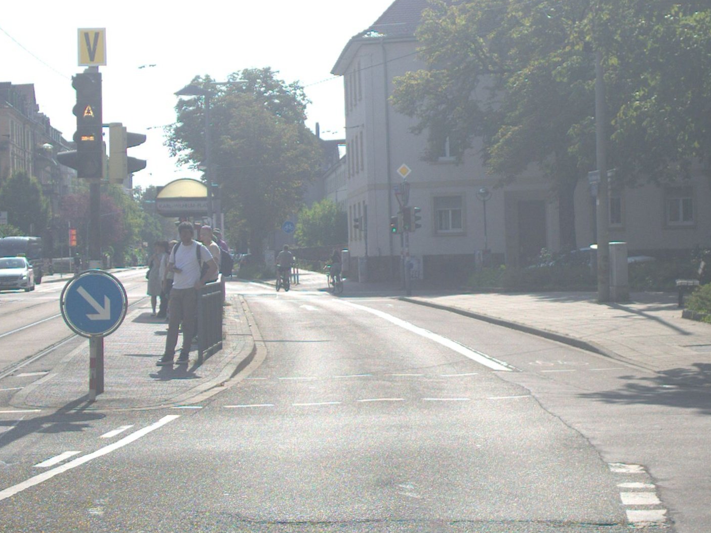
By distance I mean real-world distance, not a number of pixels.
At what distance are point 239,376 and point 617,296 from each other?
67.8 ft

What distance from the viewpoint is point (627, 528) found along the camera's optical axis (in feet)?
31.1

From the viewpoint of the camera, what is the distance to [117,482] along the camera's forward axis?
11.4m

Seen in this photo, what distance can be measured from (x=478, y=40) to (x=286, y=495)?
178 feet

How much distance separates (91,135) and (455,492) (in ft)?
26.0

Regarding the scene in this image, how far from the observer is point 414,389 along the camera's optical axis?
1884 centimetres

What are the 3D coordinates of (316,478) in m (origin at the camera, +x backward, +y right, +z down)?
(-11.51, -0.26, 1.39)

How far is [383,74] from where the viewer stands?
241ft

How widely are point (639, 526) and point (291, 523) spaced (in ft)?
6.29

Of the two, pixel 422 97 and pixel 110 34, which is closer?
pixel 110 34

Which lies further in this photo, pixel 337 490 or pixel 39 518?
pixel 337 490

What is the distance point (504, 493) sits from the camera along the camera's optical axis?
10.9m

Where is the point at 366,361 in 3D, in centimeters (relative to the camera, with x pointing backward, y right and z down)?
(-2356, 15, 129)

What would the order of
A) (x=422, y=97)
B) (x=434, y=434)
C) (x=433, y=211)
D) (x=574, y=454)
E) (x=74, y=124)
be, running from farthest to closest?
(x=433, y=211)
(x=422, y=97)
(x=74, y=124)
(x=434, y=434)
(x=574, y=454)

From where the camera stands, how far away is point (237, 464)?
485 inches

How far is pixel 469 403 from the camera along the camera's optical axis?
56.9ft

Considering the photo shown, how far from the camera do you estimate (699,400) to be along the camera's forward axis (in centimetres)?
1749

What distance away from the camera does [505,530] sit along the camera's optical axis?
9638 mm

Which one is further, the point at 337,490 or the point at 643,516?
the point at 337,490

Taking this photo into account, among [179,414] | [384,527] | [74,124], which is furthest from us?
[74,124]

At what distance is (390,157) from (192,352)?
170ft

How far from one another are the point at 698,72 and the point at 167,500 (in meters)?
16.2

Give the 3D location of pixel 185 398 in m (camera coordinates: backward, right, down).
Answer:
(-17.33, -1.70, 1.31)
